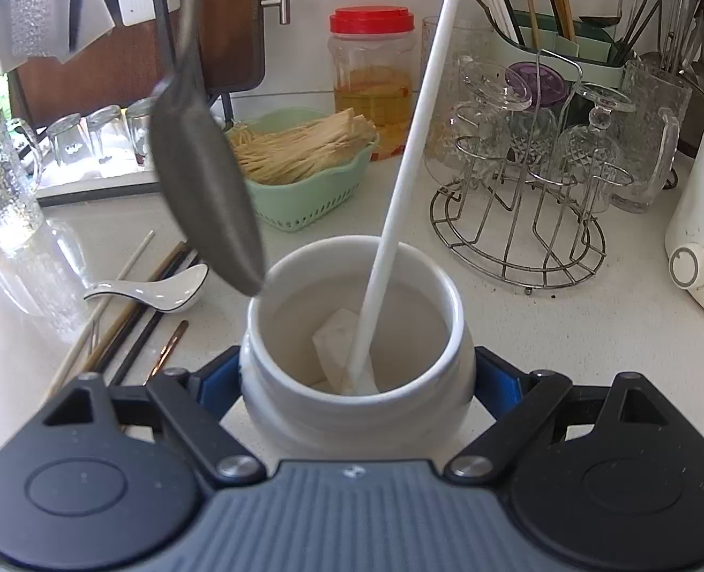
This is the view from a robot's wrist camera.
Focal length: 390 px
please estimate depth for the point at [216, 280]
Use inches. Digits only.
12.2
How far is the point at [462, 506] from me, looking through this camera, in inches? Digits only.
1.9
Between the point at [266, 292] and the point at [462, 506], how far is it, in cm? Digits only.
8.6
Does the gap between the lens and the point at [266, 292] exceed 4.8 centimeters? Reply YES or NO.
YES.
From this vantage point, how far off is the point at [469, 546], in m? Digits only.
0.041
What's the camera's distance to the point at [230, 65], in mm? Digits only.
381
